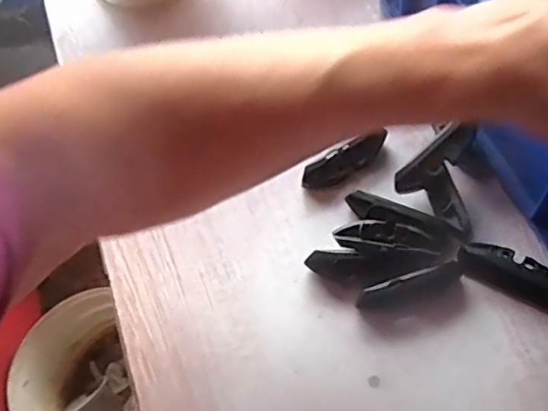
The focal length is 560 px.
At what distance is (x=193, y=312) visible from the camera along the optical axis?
1.252 feet

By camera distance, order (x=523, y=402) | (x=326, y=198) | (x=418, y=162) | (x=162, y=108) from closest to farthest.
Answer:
(x=162, y=108) < (x=523, y=402) < (x=418, y=162) < (x=326, y=198)

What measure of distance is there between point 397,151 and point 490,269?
0.377ft

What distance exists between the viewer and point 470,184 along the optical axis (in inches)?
15.45

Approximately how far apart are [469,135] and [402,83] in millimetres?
155

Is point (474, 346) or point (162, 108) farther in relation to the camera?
point (474, 346)

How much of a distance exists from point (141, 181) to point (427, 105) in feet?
0.445

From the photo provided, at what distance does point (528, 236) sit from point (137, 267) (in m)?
0.269

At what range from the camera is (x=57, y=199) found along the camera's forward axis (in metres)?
0.249

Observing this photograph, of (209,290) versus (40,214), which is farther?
(209,290)

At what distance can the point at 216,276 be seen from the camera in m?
0.391

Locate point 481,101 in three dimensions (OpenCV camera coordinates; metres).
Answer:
(0.082, -0.041, 0.213)

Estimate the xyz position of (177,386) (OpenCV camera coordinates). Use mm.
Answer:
(-58, 112, 359)

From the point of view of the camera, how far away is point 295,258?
1.279 feet

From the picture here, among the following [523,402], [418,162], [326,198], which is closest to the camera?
[523,402]

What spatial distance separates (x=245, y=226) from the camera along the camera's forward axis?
0.404 m

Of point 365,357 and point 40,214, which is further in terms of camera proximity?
point 365,357

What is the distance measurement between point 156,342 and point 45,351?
71.5cm

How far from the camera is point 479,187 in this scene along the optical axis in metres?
0.394

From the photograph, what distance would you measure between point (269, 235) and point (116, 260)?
0.106m

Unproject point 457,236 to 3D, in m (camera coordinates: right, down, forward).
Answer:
(0.122, 0.021, 0.362)

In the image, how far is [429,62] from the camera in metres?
0.214

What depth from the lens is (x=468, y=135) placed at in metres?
0.353
